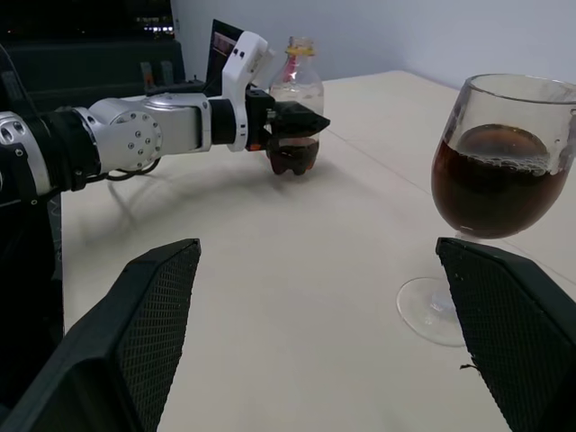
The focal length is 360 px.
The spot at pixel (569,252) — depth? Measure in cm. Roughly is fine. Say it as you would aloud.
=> thirty-four centimetres
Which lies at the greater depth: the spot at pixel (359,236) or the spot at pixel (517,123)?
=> the spot at pixel (359,236)
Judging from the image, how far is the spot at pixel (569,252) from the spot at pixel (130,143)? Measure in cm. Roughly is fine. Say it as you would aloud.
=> forty-two centimetres
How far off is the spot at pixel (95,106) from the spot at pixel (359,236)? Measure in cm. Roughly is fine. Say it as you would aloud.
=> twenty-seven centimetres
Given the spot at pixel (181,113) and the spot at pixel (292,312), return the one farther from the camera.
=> the spot at pixel (181,113)
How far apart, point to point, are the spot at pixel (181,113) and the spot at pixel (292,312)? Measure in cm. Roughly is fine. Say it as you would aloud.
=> twenty-one centimetres
